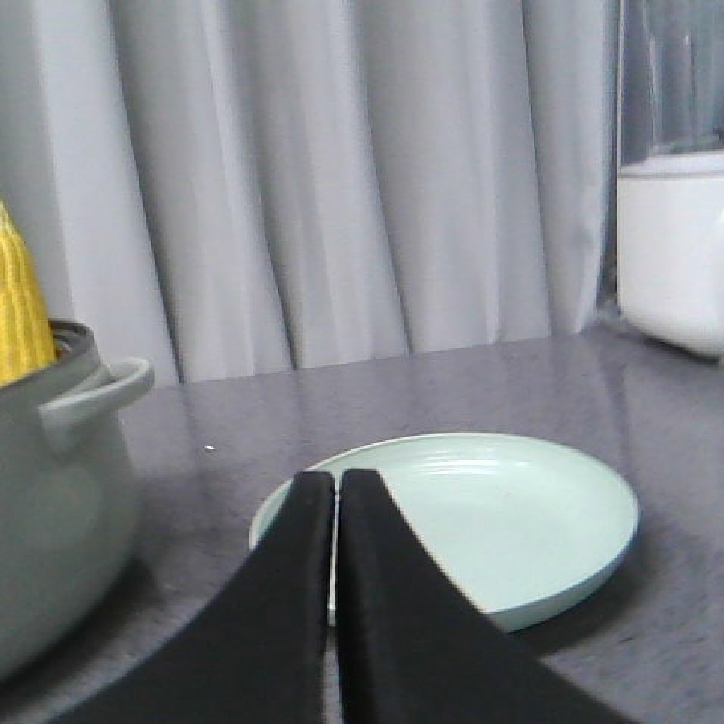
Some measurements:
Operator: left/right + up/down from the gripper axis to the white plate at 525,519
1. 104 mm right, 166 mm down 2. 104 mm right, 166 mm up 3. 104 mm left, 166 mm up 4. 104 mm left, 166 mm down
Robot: 1
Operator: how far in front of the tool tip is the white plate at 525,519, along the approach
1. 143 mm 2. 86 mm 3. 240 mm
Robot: 3
